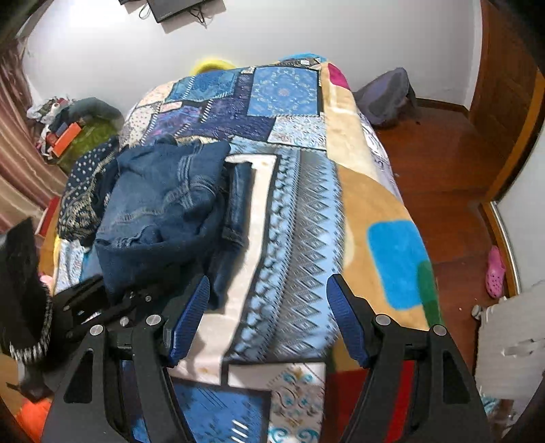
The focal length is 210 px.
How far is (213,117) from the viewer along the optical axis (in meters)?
0.50

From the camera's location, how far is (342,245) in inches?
8.16

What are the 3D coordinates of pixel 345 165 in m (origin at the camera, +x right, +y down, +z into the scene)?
(0.154, -0.116, 0.373)

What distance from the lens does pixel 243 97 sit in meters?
0.51

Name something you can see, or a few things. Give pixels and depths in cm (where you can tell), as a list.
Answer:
- pink shoe [496,273]
- dark dotted cloth [85,191]
- grey bag [385,92]: 89.7 cm
- patchwork blanket [300,211]: 22.5 cm

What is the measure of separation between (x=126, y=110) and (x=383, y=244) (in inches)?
73.13

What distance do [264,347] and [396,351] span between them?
0.12 meters

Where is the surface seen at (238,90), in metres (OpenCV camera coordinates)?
(-0.077, -0.389, 0.509)

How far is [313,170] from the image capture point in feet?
0.83

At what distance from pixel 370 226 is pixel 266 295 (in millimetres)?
138

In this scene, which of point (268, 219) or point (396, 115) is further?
point (396, 115)

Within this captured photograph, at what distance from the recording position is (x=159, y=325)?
0.224 feet

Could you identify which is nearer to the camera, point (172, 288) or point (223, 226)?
point (172, 288)

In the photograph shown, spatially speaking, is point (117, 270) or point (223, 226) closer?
point (117, 270)

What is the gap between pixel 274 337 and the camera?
0.15 m

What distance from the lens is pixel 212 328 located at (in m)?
0.16

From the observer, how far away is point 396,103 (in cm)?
90.3

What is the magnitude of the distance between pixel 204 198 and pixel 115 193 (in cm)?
19.1
